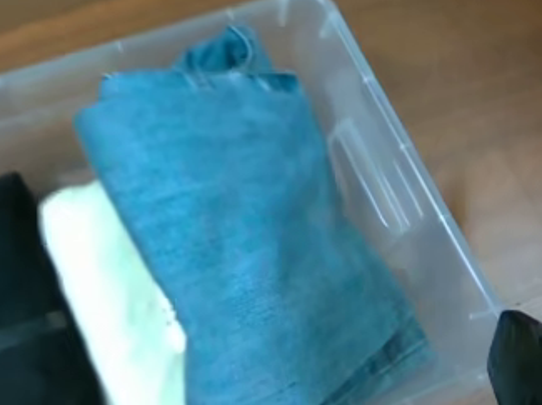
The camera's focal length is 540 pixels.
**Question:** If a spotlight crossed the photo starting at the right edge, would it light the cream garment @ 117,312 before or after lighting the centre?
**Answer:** After

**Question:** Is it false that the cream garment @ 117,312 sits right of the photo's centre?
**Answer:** Yes

